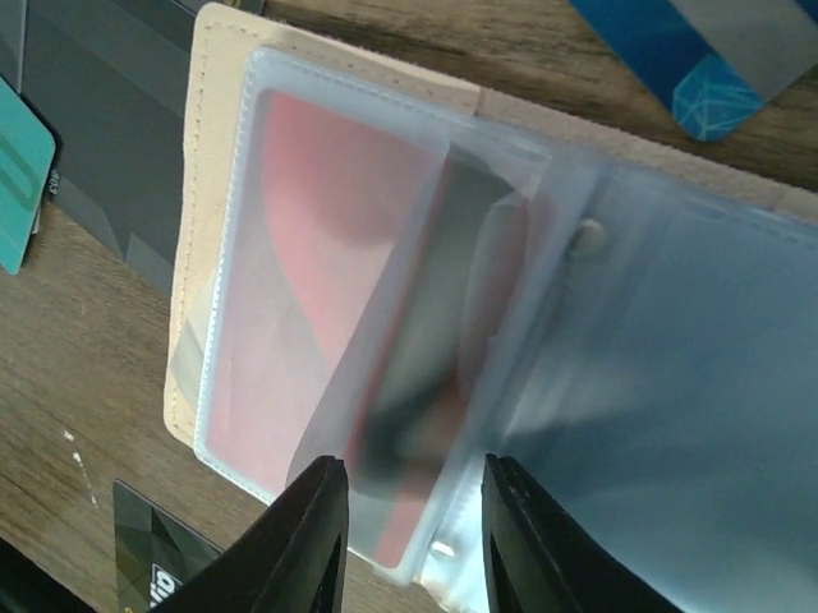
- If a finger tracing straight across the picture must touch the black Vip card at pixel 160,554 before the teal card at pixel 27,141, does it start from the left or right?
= right
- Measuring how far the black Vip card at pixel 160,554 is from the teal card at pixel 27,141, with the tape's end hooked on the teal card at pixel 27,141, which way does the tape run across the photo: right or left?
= right
